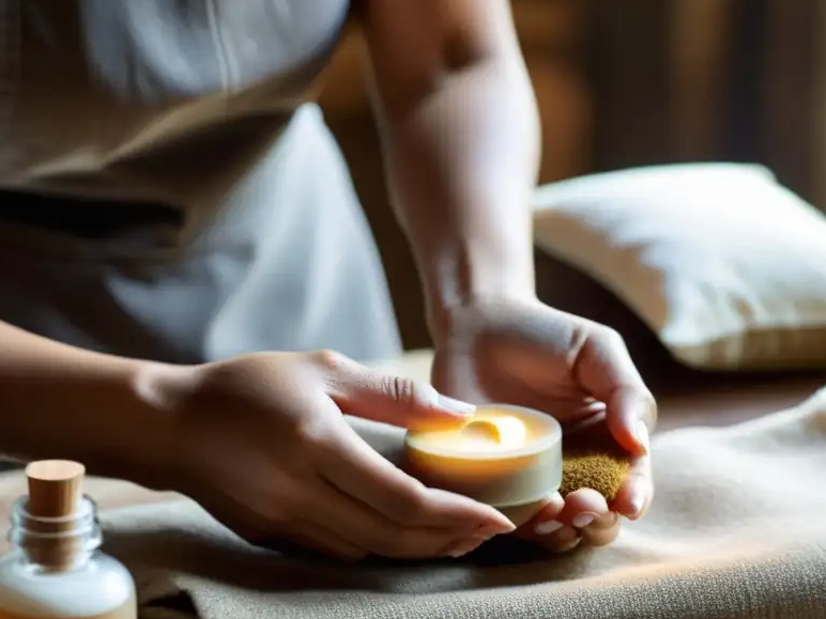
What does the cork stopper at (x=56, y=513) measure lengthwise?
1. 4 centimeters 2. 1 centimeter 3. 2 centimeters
1
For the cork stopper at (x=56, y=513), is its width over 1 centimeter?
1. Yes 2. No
1
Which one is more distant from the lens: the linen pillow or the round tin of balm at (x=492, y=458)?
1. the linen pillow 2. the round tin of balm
1
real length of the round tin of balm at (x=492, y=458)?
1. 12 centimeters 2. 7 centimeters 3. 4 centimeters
2
